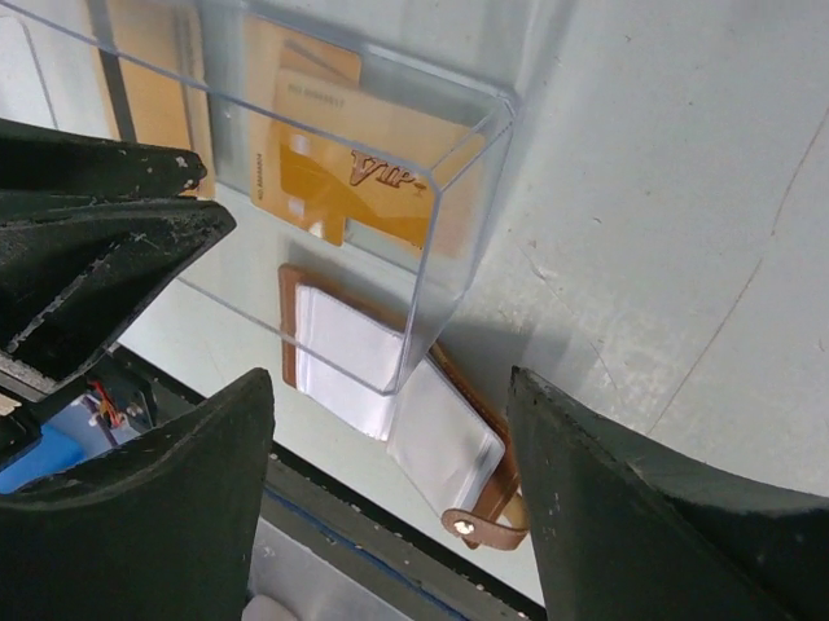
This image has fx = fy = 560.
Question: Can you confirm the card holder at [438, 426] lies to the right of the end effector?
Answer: yes

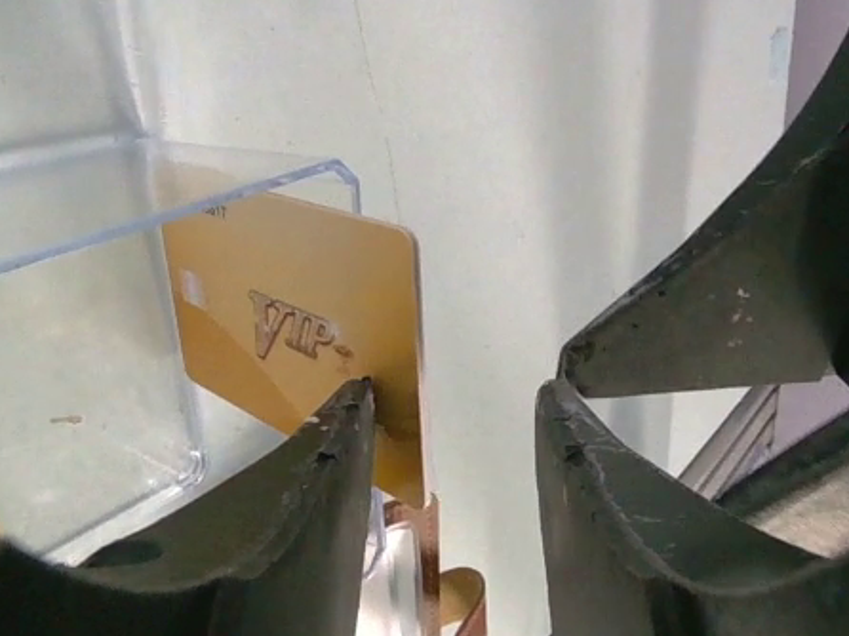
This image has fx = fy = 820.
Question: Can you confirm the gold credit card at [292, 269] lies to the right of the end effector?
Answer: no

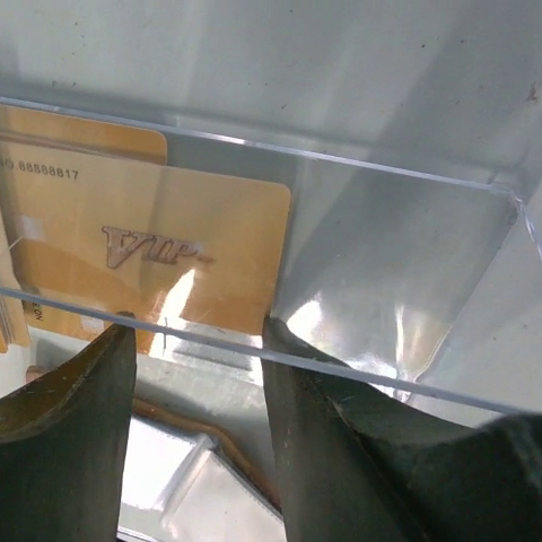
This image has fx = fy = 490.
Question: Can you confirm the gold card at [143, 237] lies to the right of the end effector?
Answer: no

